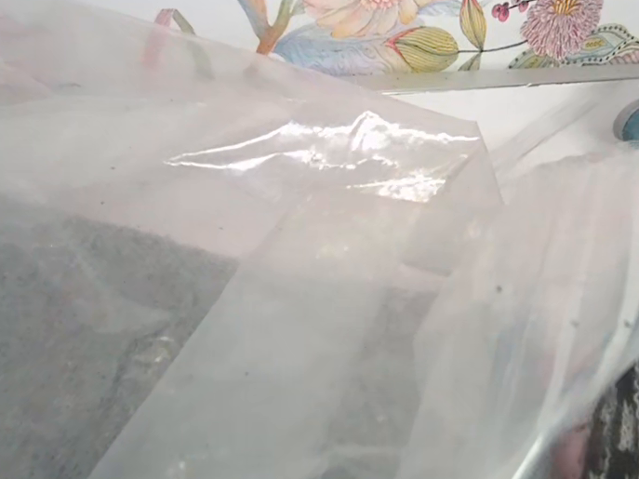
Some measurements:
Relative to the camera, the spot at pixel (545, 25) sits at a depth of 55 cm.
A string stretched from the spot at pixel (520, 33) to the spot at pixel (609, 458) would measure 42 cm.
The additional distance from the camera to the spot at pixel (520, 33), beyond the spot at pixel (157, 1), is 9 cm.
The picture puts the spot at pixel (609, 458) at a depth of 23 cm.
